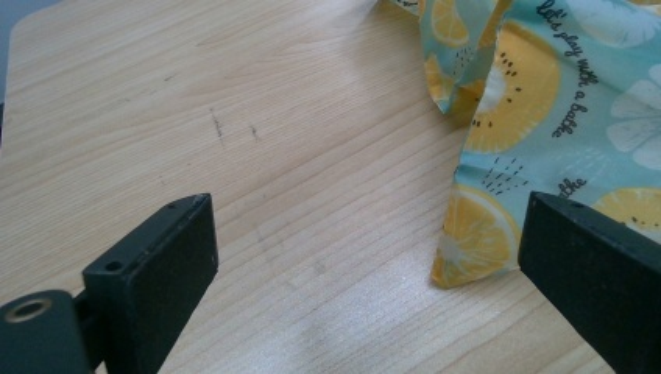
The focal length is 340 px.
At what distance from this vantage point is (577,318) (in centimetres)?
7.6

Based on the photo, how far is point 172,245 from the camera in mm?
72

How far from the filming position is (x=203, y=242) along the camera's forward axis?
8.8 centimetres

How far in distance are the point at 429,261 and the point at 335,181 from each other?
0.07 m

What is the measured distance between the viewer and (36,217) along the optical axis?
210 mm

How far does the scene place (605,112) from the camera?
12.2 cm

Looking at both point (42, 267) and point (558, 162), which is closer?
point (558, 162)

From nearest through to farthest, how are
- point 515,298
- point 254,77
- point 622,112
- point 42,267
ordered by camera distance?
point 622,112 → point 515,298 → point 42,267 → point 254,77

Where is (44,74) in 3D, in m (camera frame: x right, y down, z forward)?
(-0.251, -0.099, 0.295)

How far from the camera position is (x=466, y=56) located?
17.1 centimetres

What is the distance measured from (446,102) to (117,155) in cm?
21.3

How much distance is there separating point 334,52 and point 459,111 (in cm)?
10.5

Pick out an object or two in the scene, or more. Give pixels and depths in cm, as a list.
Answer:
- cloth [538,117]: 12.7 cm

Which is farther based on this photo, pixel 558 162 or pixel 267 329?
pixel 267 329

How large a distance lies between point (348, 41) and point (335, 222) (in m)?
0.15

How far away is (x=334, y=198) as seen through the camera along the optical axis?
7.17 inches

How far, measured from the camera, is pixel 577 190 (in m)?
0.13

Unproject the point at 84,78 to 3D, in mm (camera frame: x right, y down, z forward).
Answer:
(-206, -91, 281)
